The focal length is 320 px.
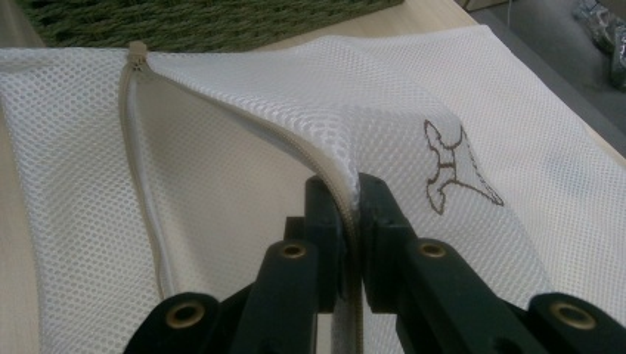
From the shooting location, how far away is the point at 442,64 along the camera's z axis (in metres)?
0.342

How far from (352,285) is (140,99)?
0.584 ft

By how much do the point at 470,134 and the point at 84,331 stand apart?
0.326 metres

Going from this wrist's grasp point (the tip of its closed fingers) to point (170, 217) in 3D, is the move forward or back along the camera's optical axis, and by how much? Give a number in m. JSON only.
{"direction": "forward", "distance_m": 0.100}

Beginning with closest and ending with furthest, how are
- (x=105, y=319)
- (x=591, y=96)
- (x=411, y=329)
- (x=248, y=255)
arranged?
(x=411, y=329)
(x=105, y=319)
(x=248, y=255)
(x=591, y=96)

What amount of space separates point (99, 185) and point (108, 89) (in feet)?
0.191

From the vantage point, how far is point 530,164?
11.54 inches

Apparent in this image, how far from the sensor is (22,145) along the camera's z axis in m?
0.182

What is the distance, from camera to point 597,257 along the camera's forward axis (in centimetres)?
25.8

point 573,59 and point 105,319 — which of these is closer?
point 105,319

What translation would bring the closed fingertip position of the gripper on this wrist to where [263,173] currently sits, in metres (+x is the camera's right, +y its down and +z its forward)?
(-0.046, -0.009, 0.130)

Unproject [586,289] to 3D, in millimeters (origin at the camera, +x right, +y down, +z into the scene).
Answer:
(210, 87, 244)

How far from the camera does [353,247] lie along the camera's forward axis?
0.292 ft

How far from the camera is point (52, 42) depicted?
226 millimetres

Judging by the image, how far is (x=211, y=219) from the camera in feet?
0.733

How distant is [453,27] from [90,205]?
0.405 m

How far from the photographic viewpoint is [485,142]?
299mm

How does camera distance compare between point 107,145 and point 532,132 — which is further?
point 532,132

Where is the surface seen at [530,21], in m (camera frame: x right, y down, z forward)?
(0.962, -0.686, 1.404)

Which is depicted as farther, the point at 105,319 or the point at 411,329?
the point at 105,319

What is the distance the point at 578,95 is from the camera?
4.010 ft

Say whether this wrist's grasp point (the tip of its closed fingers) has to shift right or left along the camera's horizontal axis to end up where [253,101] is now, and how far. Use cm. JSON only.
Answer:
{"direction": "left", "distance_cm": 3.1}

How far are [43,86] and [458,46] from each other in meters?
0.377

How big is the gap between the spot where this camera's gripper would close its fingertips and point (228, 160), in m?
0.143

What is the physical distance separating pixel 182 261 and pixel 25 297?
9.4 cm

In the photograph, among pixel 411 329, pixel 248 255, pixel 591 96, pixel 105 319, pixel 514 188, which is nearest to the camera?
pixel 411 329

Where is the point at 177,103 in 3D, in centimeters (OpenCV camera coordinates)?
(-8.9, -4.8, 21.1)
